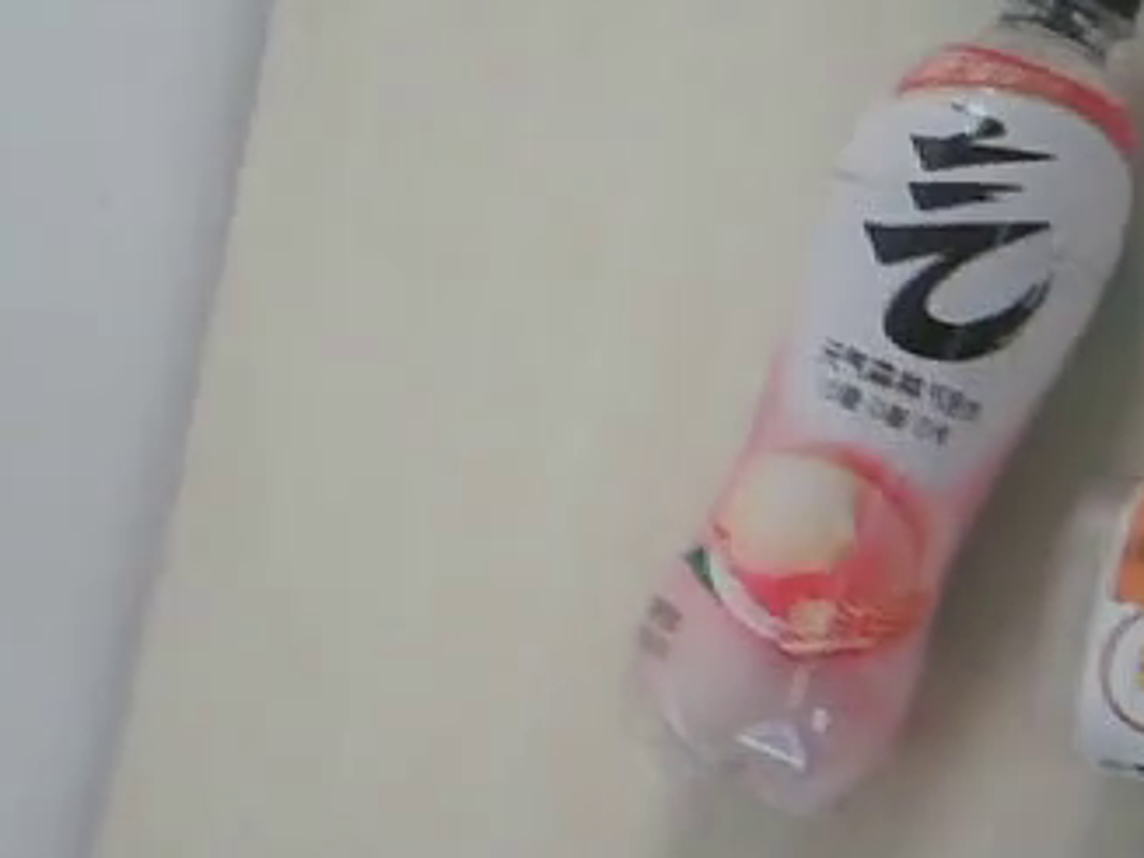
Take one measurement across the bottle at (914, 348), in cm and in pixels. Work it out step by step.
Actual span ≈ 5.5 cm
Opposite edges: (807, 299), (1036, 405)
Span in pixels = sqrt((1036 - 807)^2 + (405 - 299)^2) = 252 px
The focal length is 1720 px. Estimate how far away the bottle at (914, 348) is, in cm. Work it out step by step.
Depth = focal length * actual span / span in pixels = 1720 * 5.5 / 252 = 37.5 cm
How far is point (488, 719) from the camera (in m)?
0.501
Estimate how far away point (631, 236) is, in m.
0.484
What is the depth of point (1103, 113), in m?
0.366
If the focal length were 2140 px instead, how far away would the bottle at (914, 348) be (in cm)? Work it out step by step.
Depth = focal length * actual span / span in pixels = 2140 * 5.5 / 252 = 46.7 cm
